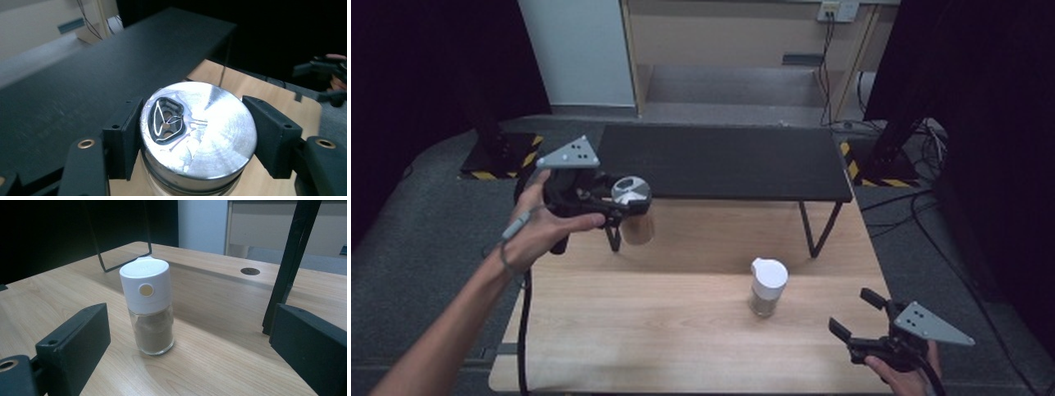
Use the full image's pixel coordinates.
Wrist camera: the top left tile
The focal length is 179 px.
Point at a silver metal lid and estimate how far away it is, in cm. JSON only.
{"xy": [199, 131], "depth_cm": 8.0}
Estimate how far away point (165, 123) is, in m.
0.08
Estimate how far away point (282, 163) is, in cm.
7.3
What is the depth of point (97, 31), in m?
1.73
